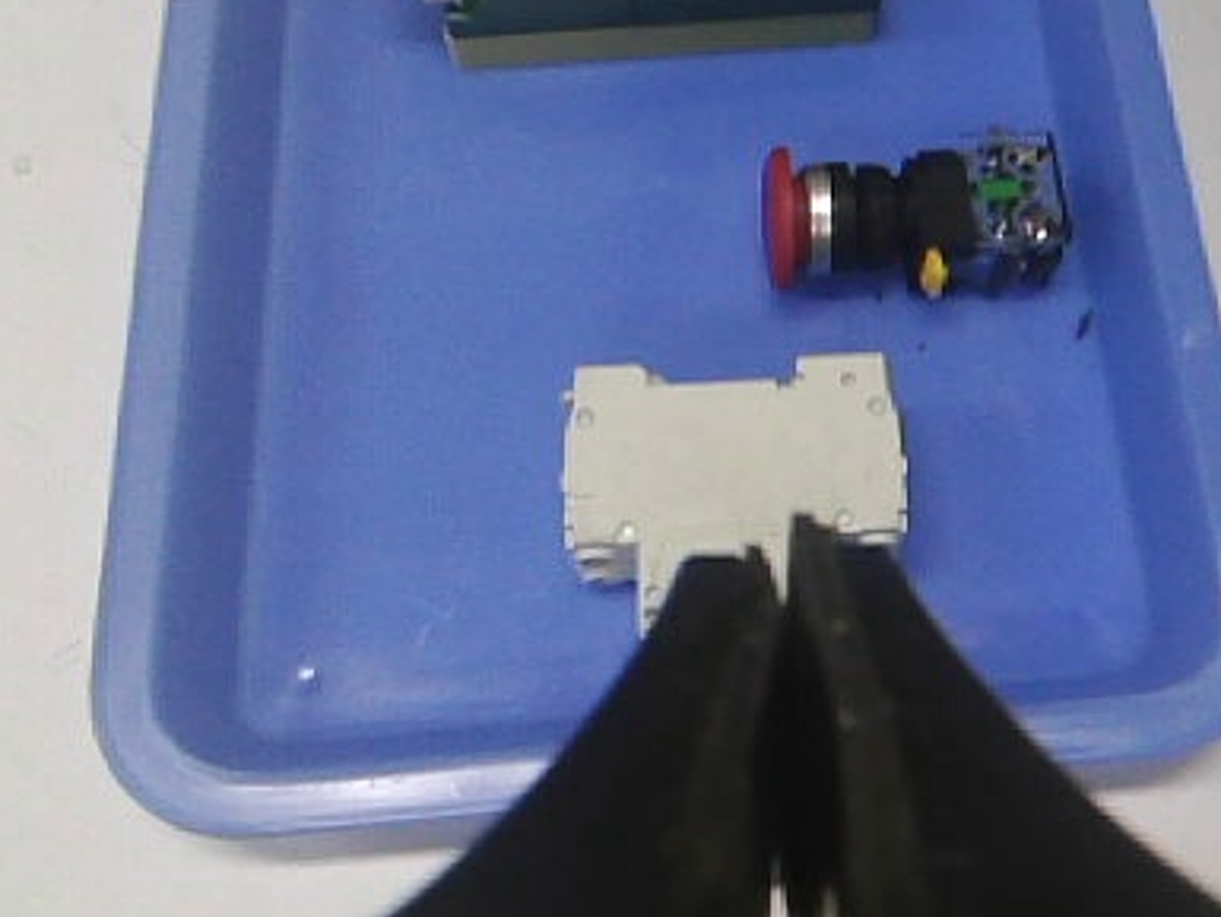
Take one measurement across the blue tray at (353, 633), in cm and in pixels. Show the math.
Actual size ≈ 26.5 cm
Opposite edges: (137, 273), (1187, 188)
Apparent size = sqrt((1187 - 137)^2 + (273 - 188)^2) = 1053 px
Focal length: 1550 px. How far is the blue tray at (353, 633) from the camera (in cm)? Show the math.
Depth = focal length * actual size / apparent size = 1550 * 26.5 / 1053 = 39.0 cm
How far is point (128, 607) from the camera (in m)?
0.35
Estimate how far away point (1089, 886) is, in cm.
7.1
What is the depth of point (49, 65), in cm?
44.8
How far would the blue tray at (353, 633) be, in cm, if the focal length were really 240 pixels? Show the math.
Depth = focal length * actual size / apparent size = 240 * 26.5 / 1053 = 6.0 cm
